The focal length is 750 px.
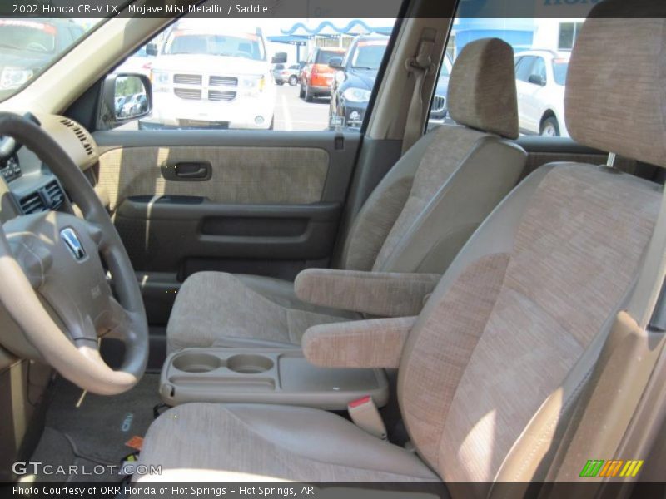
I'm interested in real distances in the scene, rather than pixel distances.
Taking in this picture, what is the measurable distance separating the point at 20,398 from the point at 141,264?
124cm

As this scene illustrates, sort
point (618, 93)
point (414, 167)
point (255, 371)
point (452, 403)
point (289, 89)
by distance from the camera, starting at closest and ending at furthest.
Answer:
point (618, 93), point (452, 403), point (255, 371), point (414, 167), point (289, 89)

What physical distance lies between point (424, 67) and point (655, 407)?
1.98m

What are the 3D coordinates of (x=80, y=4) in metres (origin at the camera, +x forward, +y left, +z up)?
(2.40, 0.81, 0.79)

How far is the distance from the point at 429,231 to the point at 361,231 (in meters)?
0.44

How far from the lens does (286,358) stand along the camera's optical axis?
1.92 metres

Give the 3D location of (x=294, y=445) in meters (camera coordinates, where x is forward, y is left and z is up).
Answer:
(1.51, 0.08, -0.39)

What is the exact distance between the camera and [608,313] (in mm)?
1200

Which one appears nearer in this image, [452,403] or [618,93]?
[618,93]

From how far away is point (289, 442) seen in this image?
4.98ft

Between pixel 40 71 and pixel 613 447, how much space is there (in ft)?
6.87

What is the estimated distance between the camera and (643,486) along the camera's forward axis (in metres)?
1.26

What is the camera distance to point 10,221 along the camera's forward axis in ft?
4.75

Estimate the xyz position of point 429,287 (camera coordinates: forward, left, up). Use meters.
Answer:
(2.16, -0.28, -0.11)

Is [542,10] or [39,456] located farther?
[542,10]

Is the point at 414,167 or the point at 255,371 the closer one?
the point at 255,371

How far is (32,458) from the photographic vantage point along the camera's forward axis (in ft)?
6.31

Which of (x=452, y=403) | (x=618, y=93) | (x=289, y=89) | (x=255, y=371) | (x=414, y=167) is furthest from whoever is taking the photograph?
(x=289, y=89)

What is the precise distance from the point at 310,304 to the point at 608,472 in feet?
4.47

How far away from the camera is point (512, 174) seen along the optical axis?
6.96ft

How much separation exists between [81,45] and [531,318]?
174cm

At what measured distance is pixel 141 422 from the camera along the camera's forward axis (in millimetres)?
2385

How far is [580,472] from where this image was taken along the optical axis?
45.3 inches
